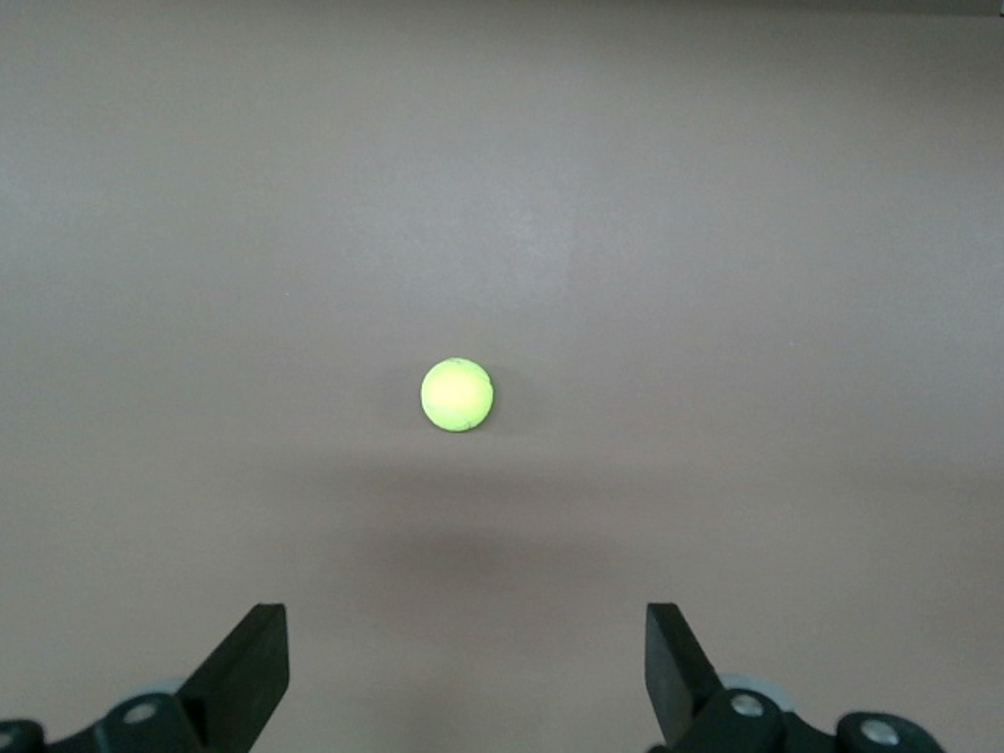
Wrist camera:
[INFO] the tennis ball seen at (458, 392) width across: 7 centimeters.
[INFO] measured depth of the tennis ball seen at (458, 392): 54 centimeters.
